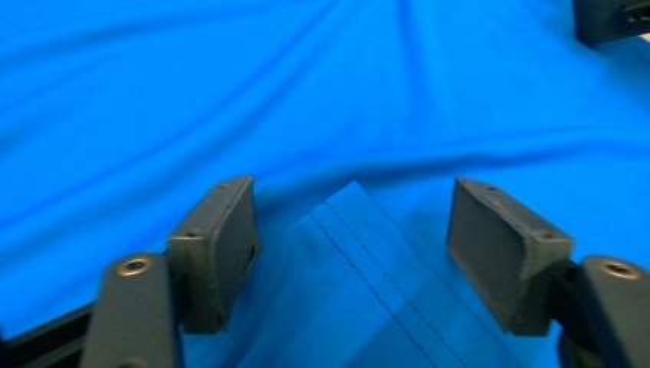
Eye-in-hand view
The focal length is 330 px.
spatial distance point (246, 341) to point (391, 233) (inches)	2.2
closer: point (246, 341) or point (146, 80)	point (246, 341)
distance from camera to point (45, 83) (inches)	5.3
farther from lens, point (407, 63) or point (391, 233)	point (407, 63)
point (109, 226) camera depth (inches)	4.3
point (129, 134) camera distance (inches)	4.9
